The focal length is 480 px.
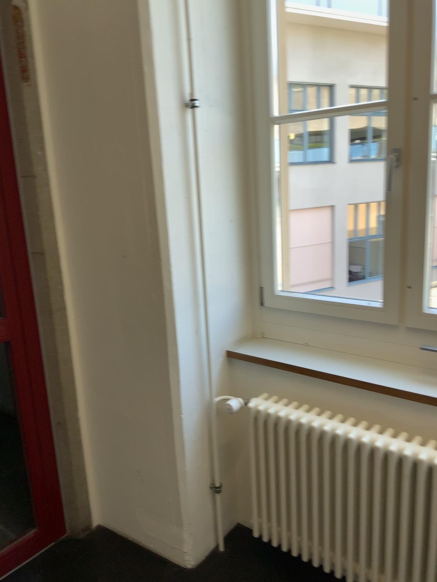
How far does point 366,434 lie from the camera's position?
5.35 feet

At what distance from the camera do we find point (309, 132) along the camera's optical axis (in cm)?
237

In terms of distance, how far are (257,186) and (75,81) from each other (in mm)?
821

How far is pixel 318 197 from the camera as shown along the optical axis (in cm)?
247

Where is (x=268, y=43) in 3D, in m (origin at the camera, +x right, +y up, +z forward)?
(0.20, 0.95, 1.90)

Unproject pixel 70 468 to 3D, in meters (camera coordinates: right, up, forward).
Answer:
(-0.67, -0.84, 2.22)

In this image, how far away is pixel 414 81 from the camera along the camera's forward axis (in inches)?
62.3

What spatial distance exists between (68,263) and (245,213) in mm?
782

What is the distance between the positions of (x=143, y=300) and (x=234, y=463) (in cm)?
89

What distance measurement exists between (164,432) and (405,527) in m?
0.93

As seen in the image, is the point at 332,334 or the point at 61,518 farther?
the point at 61,518

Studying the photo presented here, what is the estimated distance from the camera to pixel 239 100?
197cm

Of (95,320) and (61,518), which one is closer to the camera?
(95,320)

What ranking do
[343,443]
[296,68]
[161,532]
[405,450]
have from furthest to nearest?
1. [296,68]
2. [161,532]
3. [343,443]
4. [405,450]

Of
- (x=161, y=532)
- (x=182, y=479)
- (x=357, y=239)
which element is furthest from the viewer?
(x=357, y=239)

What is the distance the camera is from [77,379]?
7.09 ft

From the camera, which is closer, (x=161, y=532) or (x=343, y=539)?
(x=343, y=539)

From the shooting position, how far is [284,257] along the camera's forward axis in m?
2.26

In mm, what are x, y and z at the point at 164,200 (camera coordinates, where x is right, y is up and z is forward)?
(-188, 297, 1697)

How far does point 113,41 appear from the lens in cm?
169

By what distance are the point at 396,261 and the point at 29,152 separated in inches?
58.1

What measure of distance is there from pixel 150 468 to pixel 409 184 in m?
1.52

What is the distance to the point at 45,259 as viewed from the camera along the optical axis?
2.01 m
